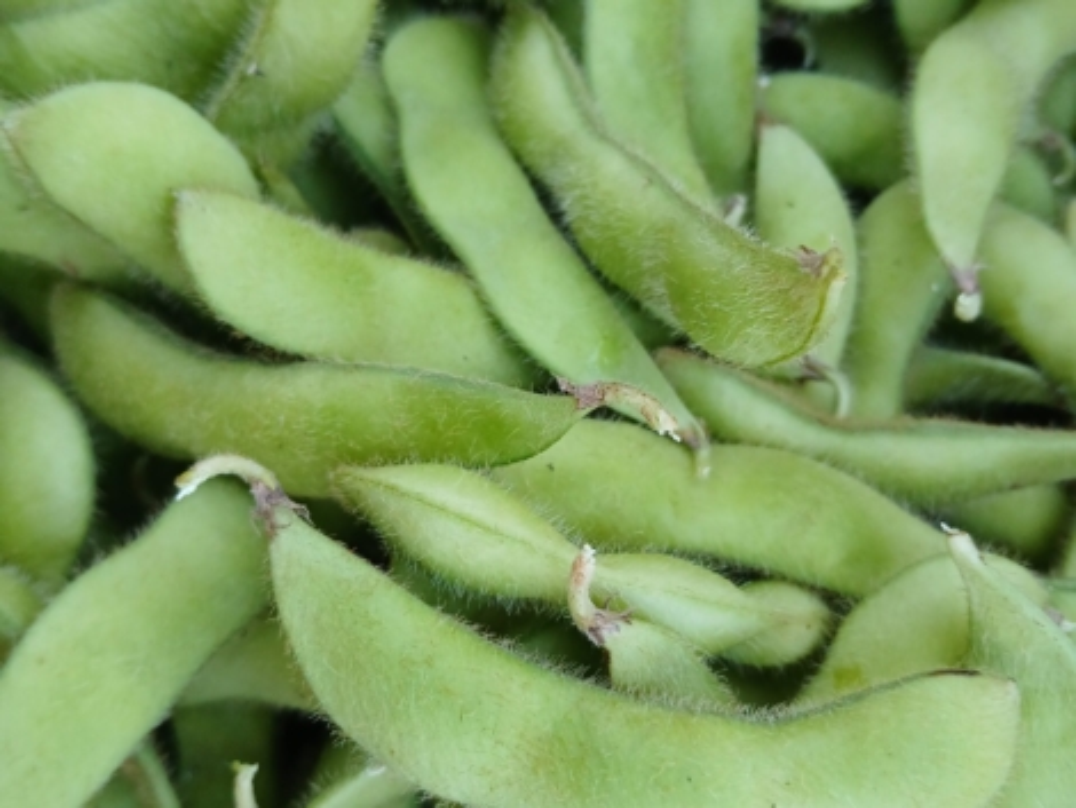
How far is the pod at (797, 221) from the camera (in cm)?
11.8
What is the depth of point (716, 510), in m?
0.09
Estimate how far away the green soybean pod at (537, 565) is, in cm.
9.2
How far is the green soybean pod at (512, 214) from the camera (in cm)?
10.7
